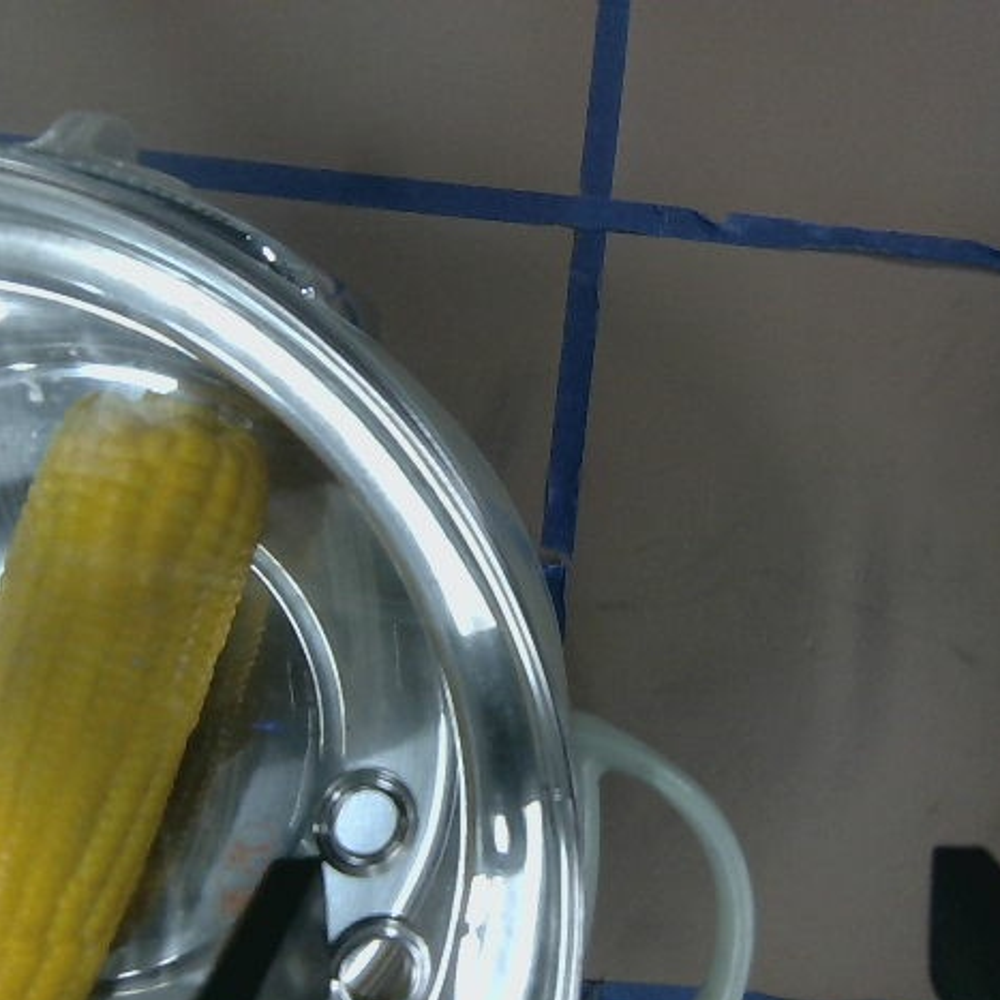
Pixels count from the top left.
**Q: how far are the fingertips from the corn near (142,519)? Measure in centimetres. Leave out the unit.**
11.9

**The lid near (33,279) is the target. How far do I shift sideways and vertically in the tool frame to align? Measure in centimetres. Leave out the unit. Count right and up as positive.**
-10.4, 9.9

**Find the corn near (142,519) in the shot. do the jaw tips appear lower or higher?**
lower

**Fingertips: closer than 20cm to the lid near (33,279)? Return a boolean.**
true

